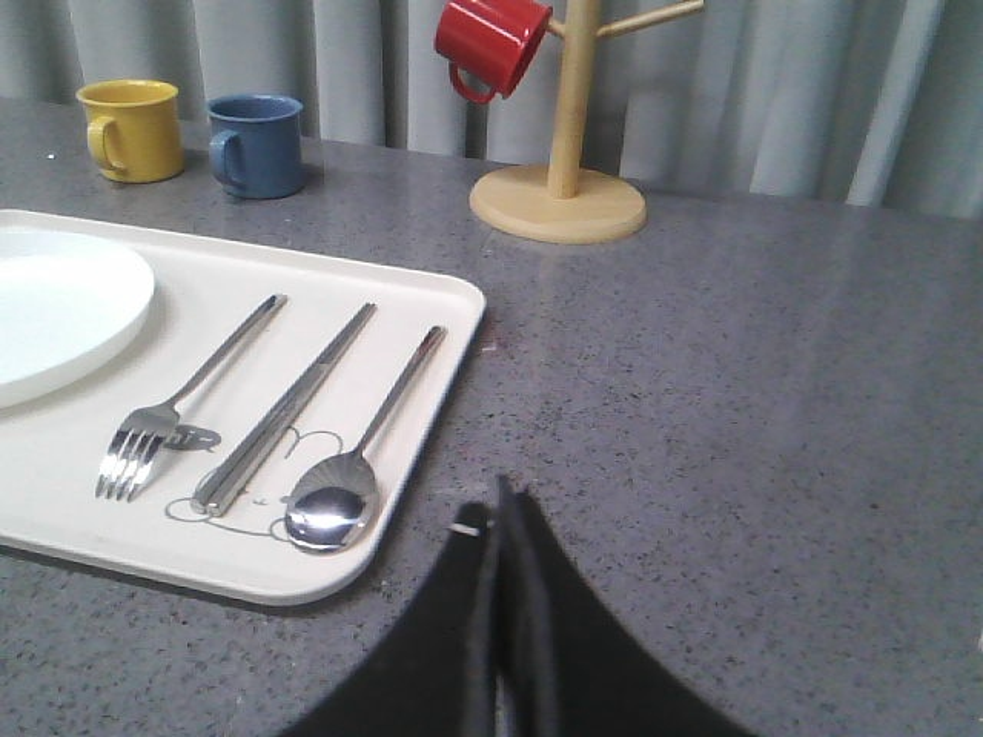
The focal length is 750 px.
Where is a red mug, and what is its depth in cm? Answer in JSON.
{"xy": [489, 39], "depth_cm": 55.7}
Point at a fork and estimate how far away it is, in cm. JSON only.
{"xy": [145, 430], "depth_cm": 35.5}
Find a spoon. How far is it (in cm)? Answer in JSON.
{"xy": [332, 505], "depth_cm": 32.2}
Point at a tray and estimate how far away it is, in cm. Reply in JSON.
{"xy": [237, 556], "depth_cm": 30.9}
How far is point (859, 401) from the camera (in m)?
0.427
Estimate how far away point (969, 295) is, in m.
0.545
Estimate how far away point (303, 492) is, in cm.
32.9
